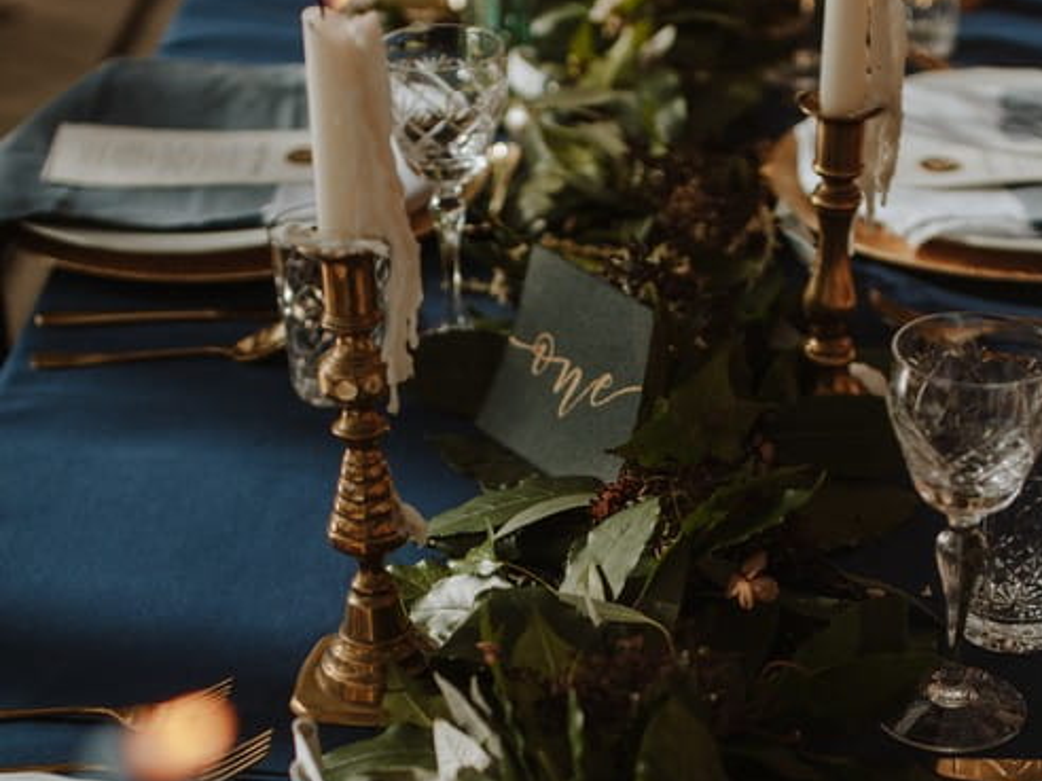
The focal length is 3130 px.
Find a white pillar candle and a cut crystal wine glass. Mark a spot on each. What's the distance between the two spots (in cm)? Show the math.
White pillar candle: at (361, 161), depth ≈ 134.2 cm
Cut crystal wine glass: at (968, 479), depth ≈ 136.0 cm
Gap in the image plane ≈ 29.5 cm
Depth gap = 136.0 − 134.2 = 1.8 cm
Distance = √(gap in the image plane² + depth gap²) = √(29.5² + 1.8²) = 29.6 cm
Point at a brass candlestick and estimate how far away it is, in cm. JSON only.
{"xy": [356, 506], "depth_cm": 136.8}
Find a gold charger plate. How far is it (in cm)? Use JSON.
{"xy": [1007, 257], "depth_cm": 180.7}
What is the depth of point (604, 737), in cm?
124.9
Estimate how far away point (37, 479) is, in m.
1.617
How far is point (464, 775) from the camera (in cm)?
123.6
